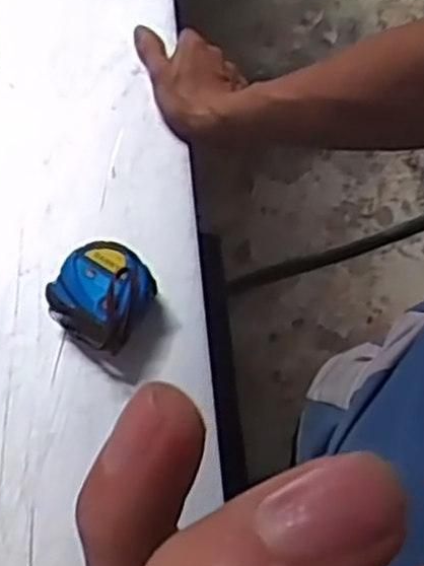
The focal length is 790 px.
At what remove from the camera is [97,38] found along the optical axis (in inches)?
30.11

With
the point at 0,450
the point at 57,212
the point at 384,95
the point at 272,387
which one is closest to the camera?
the point at 384,95

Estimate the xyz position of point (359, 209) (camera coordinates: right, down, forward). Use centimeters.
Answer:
(28.0, -13.6, 155.7)

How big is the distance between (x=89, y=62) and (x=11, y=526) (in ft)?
1.409

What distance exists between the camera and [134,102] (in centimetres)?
74.2

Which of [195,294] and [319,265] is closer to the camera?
[195,294]

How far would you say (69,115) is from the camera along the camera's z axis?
29.70 inches

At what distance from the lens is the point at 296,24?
5.550ft

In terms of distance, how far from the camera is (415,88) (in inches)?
21.43

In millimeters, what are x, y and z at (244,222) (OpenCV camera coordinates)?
(64, -117, 1609)

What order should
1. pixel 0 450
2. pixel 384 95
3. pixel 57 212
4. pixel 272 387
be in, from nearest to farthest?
pixel 384 95 < pixel 0 450 < pixel 57 212 < pixel 272 387

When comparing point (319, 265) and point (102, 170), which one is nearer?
point (102, 170)

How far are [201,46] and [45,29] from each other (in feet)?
0.491

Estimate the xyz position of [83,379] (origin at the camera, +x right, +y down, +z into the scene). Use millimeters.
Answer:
(-108, 81, 658)

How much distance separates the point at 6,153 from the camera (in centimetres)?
72.7

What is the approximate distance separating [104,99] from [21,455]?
335mm

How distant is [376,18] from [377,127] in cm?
119.4

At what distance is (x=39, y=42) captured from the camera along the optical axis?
76.2 cm

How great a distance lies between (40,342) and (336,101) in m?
0.306

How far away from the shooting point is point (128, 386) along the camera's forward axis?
0.657 metres

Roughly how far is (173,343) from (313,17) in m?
1.184

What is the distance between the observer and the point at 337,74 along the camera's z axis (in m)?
0.602
